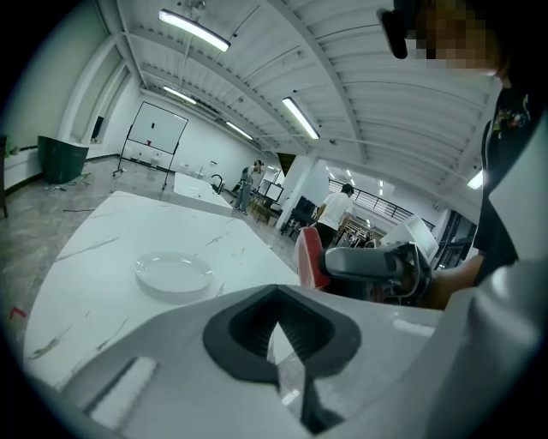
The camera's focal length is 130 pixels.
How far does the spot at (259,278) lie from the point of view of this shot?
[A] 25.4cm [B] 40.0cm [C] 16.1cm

B

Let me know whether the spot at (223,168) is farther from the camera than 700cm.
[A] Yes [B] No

B

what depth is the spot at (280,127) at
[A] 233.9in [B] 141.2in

B

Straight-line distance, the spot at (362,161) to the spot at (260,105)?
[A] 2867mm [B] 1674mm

A

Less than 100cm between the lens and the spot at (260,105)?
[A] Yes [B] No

B

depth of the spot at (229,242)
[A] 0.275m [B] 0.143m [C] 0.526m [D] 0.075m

C

